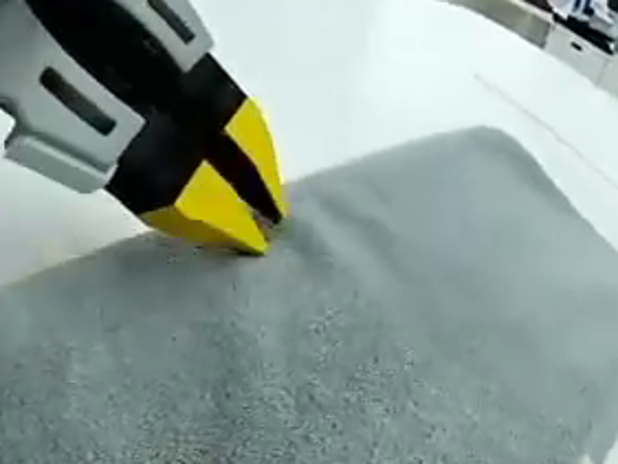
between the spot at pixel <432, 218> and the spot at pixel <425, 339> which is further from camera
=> the spot at pixel <432, 218>
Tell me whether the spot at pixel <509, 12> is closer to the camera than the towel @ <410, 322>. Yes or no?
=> no
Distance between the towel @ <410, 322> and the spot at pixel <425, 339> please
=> 0.4 inches
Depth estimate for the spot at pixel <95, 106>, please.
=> 4.9 inches
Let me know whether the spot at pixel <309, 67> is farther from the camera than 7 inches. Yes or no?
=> yes
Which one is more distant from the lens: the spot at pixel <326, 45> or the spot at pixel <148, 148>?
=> the spot at pixel <326, 45>
